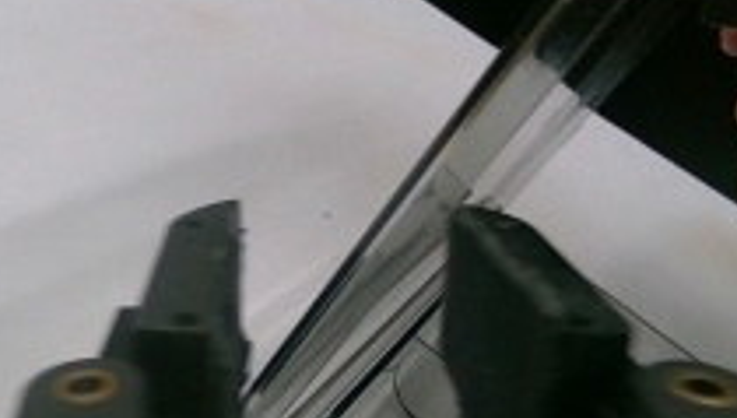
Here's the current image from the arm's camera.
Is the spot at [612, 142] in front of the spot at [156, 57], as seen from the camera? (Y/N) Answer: N
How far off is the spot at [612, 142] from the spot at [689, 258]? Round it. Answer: Looks like 0.12 meters.
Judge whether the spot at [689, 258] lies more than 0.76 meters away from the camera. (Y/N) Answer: N
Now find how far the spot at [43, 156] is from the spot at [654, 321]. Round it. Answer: 0.28 meters
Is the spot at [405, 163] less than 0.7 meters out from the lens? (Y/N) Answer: Y
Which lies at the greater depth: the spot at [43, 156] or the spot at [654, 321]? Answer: The spot at [654, 321] sits farther back.
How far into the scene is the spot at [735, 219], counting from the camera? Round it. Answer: Maybe 0.54 meters.
